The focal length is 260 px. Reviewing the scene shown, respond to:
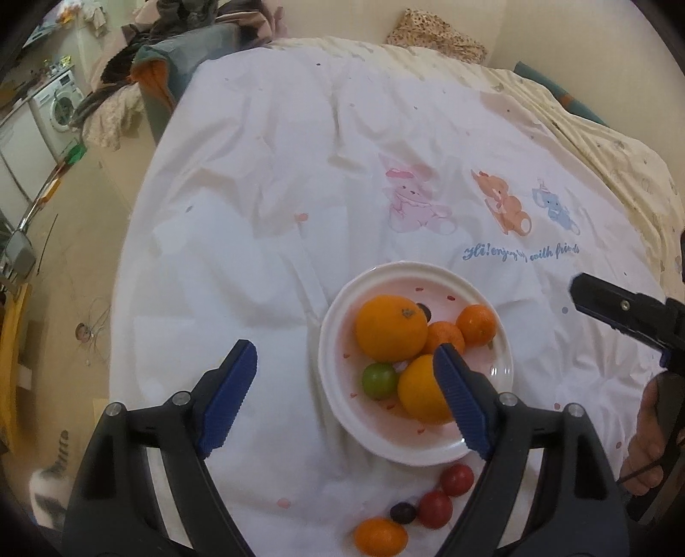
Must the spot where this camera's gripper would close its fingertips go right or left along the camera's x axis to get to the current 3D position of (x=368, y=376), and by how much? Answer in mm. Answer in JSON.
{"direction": "right", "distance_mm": 21}

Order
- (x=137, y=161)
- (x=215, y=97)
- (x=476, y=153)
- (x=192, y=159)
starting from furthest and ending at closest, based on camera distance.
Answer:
(x=137, y=161)
(x=476, y=153)
(x=215, y=97)
(x=192, y=159)

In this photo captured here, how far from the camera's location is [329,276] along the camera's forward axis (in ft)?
0.841

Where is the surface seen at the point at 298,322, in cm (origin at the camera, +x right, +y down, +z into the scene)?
(-4.0, 4.2, 22.8)

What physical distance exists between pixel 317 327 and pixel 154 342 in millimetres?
154

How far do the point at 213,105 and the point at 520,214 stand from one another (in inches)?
20.29

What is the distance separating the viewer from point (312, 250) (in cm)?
26.8

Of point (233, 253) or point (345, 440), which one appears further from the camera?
point (233, 253)

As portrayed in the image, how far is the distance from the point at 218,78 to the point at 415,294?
0.450m

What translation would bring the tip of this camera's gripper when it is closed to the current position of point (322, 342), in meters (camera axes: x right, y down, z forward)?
(-0.017, 0.020, 0.081)

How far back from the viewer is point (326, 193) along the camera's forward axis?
0.311m

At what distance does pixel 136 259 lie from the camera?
236 millimetres

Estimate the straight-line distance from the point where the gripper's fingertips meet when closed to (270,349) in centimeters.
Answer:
10.6

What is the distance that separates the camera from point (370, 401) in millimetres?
209

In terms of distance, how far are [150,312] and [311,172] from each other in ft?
0.834

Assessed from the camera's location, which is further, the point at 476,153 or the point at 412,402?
the point at 476,153

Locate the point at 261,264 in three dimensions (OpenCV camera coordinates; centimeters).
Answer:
(-8.0, -1.1, 25.0)

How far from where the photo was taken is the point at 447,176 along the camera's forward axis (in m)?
0.372

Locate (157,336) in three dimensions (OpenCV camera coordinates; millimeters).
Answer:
(-170, 55, 192)

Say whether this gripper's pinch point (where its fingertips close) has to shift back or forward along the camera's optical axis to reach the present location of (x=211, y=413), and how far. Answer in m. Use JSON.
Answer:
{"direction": "back", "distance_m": 0.065}

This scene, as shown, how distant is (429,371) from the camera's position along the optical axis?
182mm

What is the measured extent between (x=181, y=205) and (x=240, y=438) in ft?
0.831

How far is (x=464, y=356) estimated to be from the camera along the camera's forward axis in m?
0.244

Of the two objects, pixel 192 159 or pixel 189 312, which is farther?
pixel 192 159

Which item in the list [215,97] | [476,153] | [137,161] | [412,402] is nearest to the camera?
[412,402]

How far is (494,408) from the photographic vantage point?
0.217 feet

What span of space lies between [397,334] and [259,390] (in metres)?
0.120
